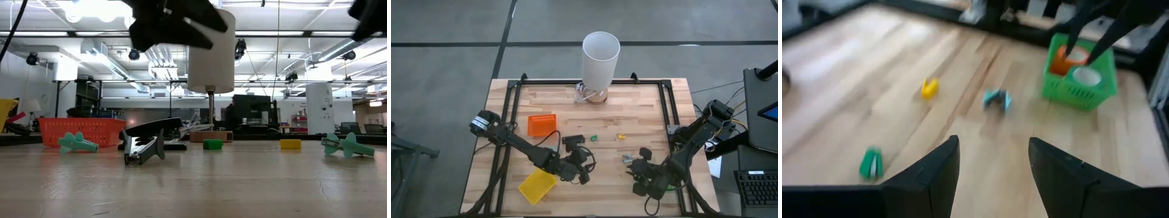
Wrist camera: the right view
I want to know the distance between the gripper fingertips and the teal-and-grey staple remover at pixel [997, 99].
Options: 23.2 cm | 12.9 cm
23.2 cm
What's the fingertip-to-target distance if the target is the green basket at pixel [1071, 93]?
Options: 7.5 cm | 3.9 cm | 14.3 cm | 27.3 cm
27.3 cm
